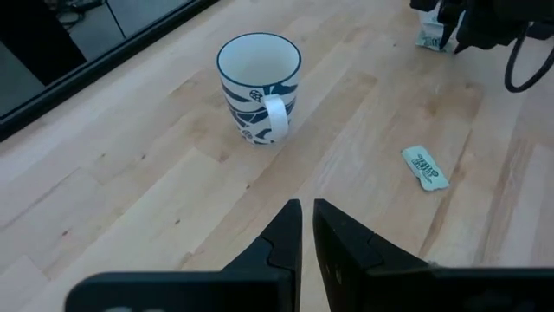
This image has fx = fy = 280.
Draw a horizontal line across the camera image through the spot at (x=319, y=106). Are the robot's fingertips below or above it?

below

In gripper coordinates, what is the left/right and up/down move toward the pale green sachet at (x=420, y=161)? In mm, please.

right: 163 mm, down: 65 mm

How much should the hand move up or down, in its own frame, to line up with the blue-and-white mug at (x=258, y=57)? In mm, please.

up: 55 mm

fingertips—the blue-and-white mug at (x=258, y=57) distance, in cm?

roughly 24.8 cm

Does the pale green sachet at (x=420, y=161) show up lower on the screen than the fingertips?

no

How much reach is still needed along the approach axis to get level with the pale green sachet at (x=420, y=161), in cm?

roughly 22.7 cm

